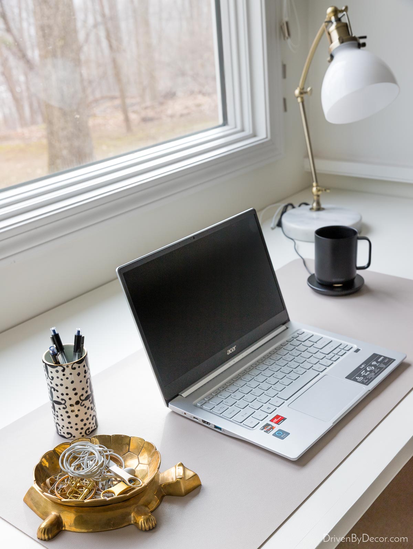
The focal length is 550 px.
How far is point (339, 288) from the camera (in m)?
1.10
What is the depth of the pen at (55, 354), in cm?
72.5
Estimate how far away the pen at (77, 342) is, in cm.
73.8
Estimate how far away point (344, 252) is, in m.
1.09
